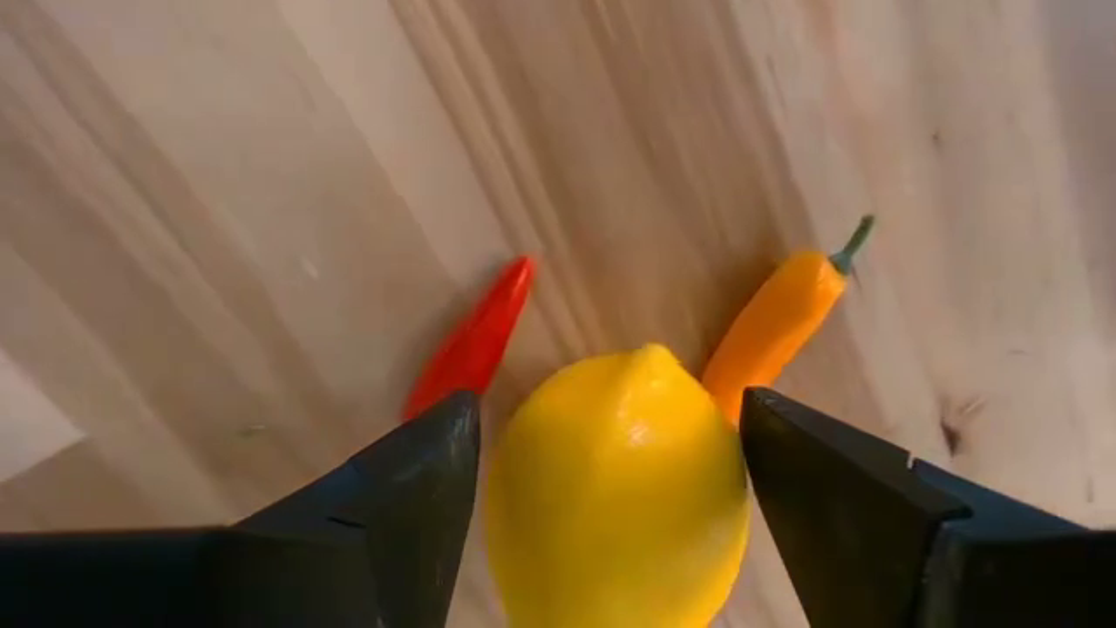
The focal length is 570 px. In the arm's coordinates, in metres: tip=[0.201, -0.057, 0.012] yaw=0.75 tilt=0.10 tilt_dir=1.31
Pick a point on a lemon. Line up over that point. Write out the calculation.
Lemon: at (614, 480)
Going straight down, the gripper lands at: (623, 412)
Gap right in the image ≈ -0.004 m
Gap up in the image ≈ -0.003 m
Image right, in the arm's axes = (cos(yaw), sin(yaw)) = (cos(0.75), sin(0.75)) = (0.732, 0.682)
Image up, in the arm's axes = (-sin(yaw), cos(yaw)) = (-0.682, 0.732)
Move = gap right × image right + gap up × image up = -0.004 × (0.732, 0.682) + (-0.003) × (-0.682, 0.732) = (-0.001, -0.005) m
New position = tip + move = (0.201, -0.057) + (-0.001, -0.005) = (0.200, -0.062) m
Distance to move = √((-0.001)² + (-0.005)²) = 0.005 m
Lined up before moving (within 0.02 m)? 0.005 < 0.02, so yes
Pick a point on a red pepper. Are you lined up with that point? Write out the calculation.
Red pepper: at (471, 341)
Going straight down, the gripper lands at: (623, 412)
Gap right in the image ≈ -0.029 m
Gap up in the image ≈ 0.010 m
Image right, in the arm's axes = (cos(yaw), sin(yaw)) = (cos(0.75), sin(0.75)) = (0.732, 0.682)
Image up, in the arm's axes = (-sin(yaw), cos(yaw)) = (-0.682, 0.732)
Move = gap right × image right + gap up × image up = -0.029 × (0.732, 0.682) + 0.010 × (-0.682, 0.732) = (-0.028, -0.012) m
New position = tip + move = (0.201, -0.057) + (-0.028, -0.012) = (0.173, -0.069) m
Distance to move = √((-0.028)² + (-0.012)²) = 0.030 m
Lined up (within 0.02 m)? 0.030 ≥ 0.02, so no
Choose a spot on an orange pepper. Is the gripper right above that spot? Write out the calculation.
Orange pepper: at (778, 323)
Going straight down, the gripper lands at: (623, 412)
Gap right in the image ≈ 0.036 m
Gap up in the image ≈ 0.013 m
Image right, in the arm's axes = (cos(yaw), sin(yaw)) = (cos(0.75), sin(0.75)) = (0.732, 0.682)
Image up, in the arm's axes = (-sin(yaw), cos(yaw)) = (-0.682, 0.732)
Move = gap right × image right + gap up × image up = 0.036 × (0.732, 0.682) + 0.013 × (-0.682, 0.732) = (0.017, 0.034) m
New position = tip + move = (0.201, -0.057) + (0.017, 0.034) = (0.218, -0.023) m
Distance to move = √(0.017² + 0.034²) = 0.038 m
Lined up (within 0.02 m)? 0.038 ≥ 0.02, so no
